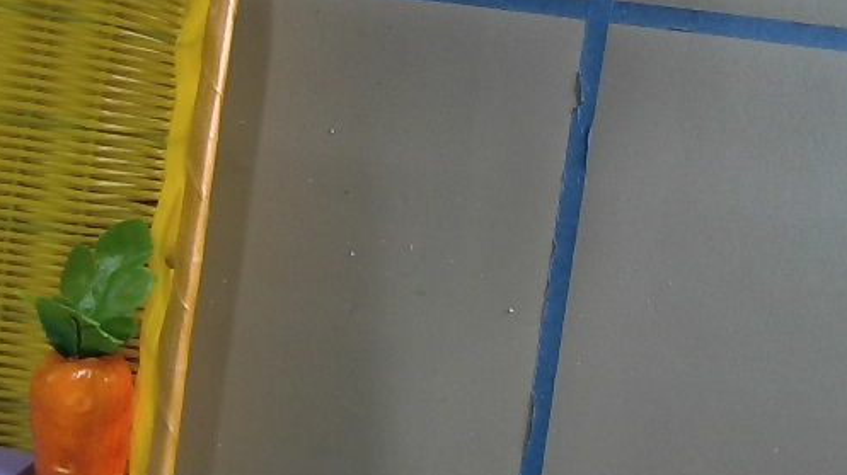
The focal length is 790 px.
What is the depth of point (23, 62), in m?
0.356
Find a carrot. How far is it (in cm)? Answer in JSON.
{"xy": [82, 385], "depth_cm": 32.9}
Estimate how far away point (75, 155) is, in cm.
35.8
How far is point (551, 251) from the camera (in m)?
0.359
